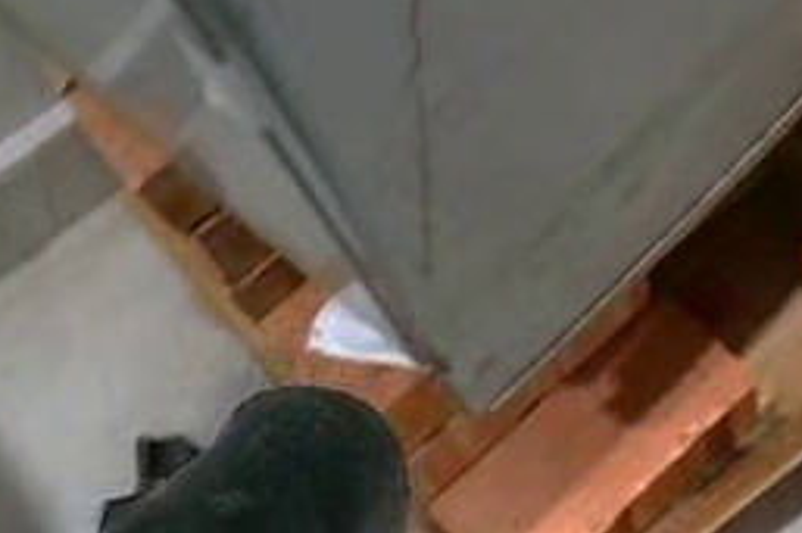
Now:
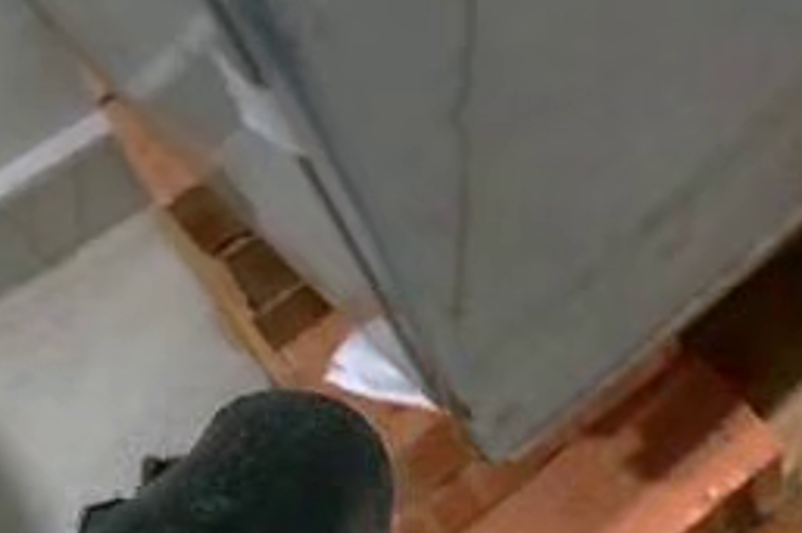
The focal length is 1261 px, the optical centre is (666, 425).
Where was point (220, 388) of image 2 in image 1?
[205, 366]
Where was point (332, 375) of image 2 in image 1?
[313, 342]
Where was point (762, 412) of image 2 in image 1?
[735, 349]
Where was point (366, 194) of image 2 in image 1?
[331, 161]
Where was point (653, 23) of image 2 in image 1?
out of view
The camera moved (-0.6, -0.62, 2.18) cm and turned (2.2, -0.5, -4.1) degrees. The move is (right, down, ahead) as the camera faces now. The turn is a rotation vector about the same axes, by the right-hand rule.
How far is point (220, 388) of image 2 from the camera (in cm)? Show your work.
Same point in image 1: (205, 366)
Lens distortion: small
Without the rotation = (205, 366) rotated by (-2.2, 0.5, 4.1) degrees = (222, 382)
Parallax in y = 382 − 388 = -6 px, too small to triangulate
Estimated depth ≈ 85.9 cm
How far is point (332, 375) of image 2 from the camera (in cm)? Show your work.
Same point in image 1: (313, 342)
Lens distortion: small
Without the rotation = (313, 342) rotated by (-2.2, 0.5, 4.1) degrees = (331, 366)
Parallax in y = 366 − 375 = -9 px, too small to triangulate
Estimated depth ≈ 62.6 cm
